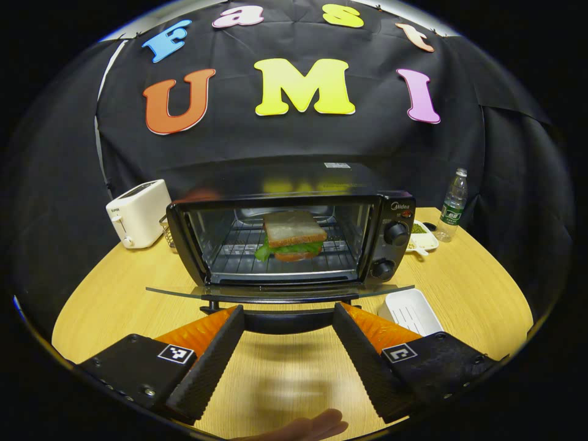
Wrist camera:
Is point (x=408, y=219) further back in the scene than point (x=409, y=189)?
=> no
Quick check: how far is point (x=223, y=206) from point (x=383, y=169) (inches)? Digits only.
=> 23.7
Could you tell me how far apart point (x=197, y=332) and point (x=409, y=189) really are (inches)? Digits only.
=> 31.0
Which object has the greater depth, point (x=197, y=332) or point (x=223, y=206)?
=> point (x=223, y=206)
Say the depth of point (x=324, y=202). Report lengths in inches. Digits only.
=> 8.8
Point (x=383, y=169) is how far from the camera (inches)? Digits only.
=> 24.8
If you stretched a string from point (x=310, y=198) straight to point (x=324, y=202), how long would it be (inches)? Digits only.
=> 0.7
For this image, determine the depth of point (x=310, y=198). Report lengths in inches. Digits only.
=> 8.7
